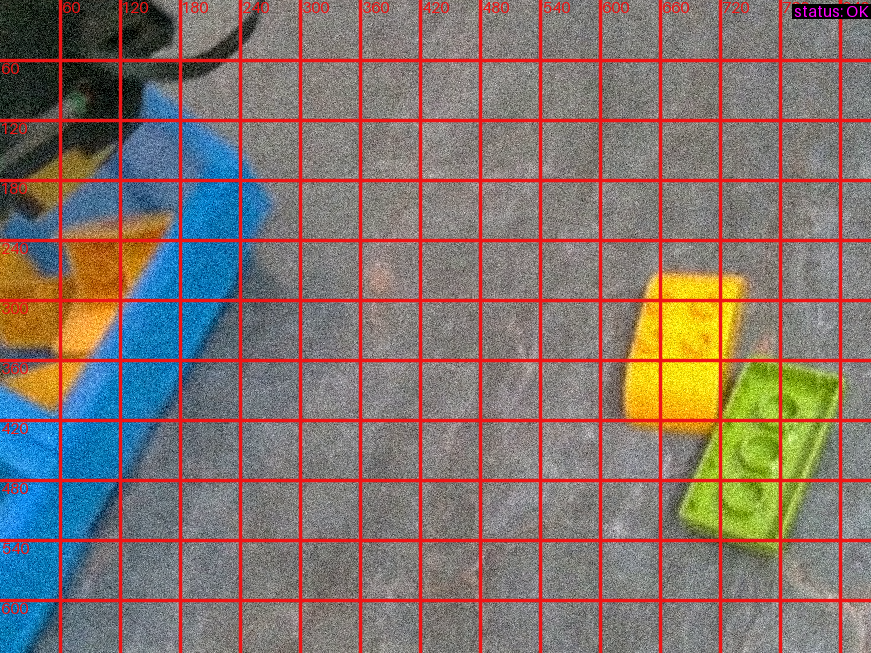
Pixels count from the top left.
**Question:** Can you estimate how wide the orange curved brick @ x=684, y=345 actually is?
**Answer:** 3.2 centimeters

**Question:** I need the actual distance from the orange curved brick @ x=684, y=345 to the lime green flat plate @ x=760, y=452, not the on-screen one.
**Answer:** 4.5 centimeters

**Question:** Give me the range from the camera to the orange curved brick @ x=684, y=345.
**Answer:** 32.1 centimeters

